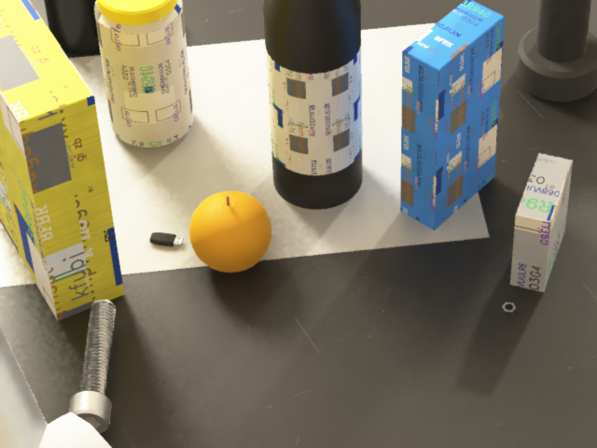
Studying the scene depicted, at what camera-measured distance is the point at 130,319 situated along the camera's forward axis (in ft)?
4.677

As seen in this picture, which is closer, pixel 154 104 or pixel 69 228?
pixel 69 228

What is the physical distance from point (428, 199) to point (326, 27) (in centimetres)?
18.0

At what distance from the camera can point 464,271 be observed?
4.757 ft

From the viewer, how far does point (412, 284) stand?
4.731 ft

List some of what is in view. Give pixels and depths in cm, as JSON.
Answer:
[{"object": "plug", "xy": [165, 239], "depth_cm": 147.7}, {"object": "bolt", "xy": [96, 369], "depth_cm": 136.1}]

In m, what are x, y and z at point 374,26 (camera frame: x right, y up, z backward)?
(0.070, 0.183, -1.667)

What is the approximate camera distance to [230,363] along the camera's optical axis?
139.1 cm

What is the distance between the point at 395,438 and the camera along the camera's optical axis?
1336 mm

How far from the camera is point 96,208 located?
1365mm

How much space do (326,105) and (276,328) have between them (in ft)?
0.591

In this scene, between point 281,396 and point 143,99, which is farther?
point 143,99

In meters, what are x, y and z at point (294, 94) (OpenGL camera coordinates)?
(-0.003, 0.102, -1.416)

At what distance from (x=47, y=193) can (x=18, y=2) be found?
0.153 m

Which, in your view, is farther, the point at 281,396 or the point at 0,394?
the point at 281,396

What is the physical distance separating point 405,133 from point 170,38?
21.3 centimetres

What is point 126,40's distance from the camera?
4.820 ft

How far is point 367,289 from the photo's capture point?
1.439 metres
